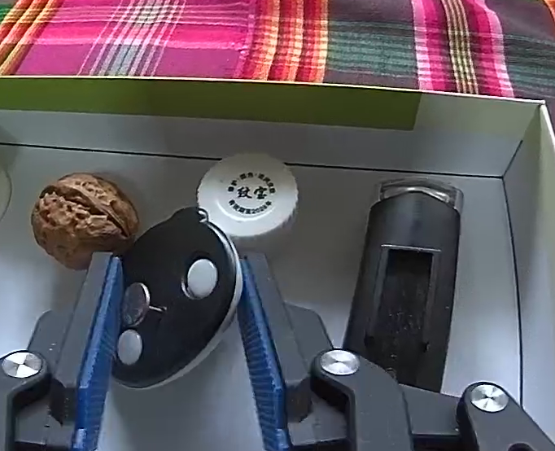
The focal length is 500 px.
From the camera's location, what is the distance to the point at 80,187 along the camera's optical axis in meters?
0.128

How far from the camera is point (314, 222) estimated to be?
14.6cm

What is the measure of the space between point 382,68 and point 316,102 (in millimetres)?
62

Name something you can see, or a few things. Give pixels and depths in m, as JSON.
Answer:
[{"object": "white cap", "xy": [249, 198], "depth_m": 0.130}, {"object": "black oblong case", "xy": [408, 282], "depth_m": 0.115}, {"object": "black key fob", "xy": [177, 304], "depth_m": 0.111}]

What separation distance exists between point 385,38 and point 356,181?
7.3 cm

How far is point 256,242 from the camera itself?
127 millimetres

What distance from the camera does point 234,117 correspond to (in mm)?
139

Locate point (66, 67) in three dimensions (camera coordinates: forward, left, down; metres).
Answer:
(0.184, 0.085, -0.064)

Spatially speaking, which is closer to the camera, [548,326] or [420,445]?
[420,445]

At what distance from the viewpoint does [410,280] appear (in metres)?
0.115

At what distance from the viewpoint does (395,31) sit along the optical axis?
0.189 meters

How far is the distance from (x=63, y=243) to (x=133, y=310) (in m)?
0.027

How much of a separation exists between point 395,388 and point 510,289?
0.232 ft

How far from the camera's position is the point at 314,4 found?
197 mm

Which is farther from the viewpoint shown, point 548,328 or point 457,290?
point 457,290

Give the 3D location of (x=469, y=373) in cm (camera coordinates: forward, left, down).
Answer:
(12.4, -5.2, 4.0)

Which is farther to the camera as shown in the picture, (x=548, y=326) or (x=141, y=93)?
(x=141, y=93)

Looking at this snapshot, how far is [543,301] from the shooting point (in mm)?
117
